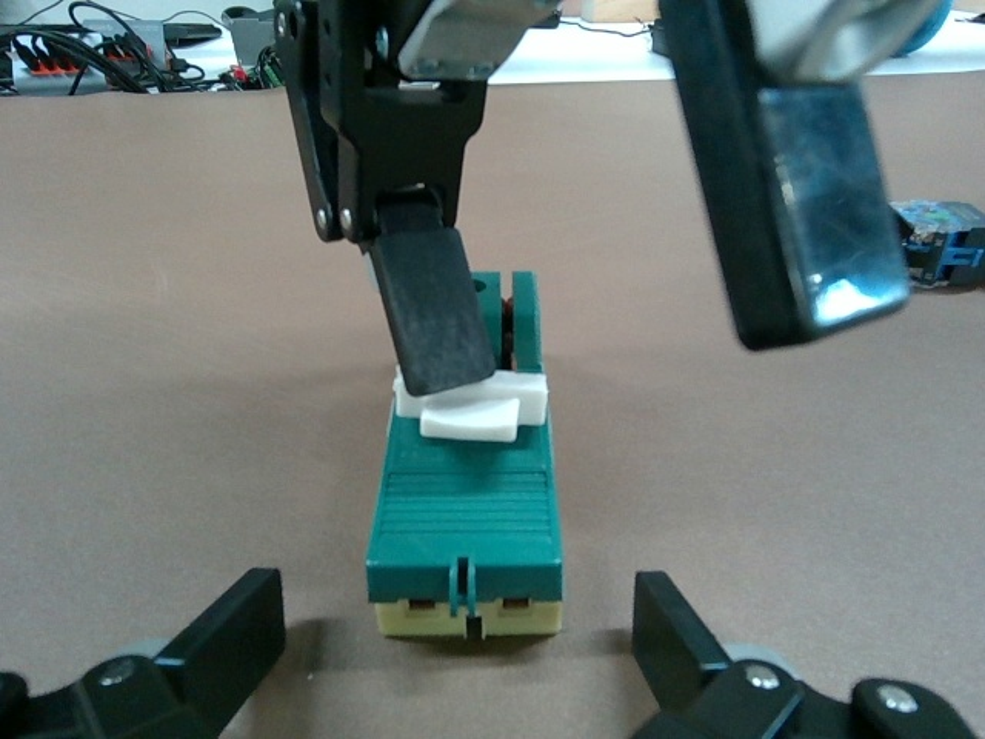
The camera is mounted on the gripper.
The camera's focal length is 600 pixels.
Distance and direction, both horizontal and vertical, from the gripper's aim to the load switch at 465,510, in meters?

Move the gripper 0.003 meters to the right and 0.034 meters up.

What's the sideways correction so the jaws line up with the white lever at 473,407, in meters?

From here, 0.004 meters to the right.

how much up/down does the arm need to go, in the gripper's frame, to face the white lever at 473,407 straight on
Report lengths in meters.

About 0.056 meters up.

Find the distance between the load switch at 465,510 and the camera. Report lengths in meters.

Estimated at 0.138 meters.

